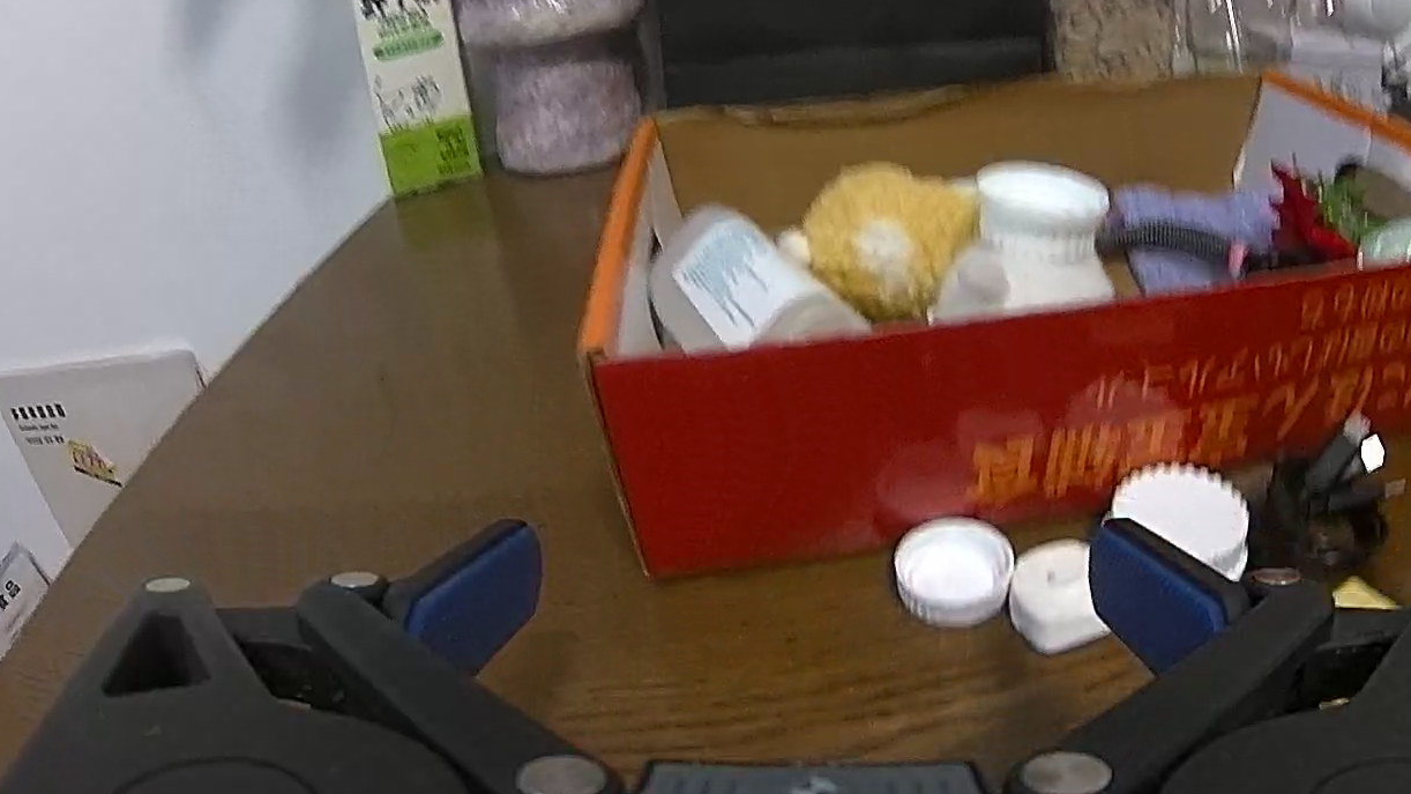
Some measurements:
Q: If the image is read out row by row starting from the top, is the white ribbed bottle cap seen at <954, 564> reached after the yellow plush?
[A] no
[B] yes
A: B
Q: Sorting the yellow plush and the white ribbed bottle cap seen at <954, 564> by pixel row counted from the top, smallest first, which ends up first in the list: the yellow plush or the white ribbed bottle cap seen at <954, 564>?
[A] the yellow plush
[B] the white ribbed bottle cap
A: A
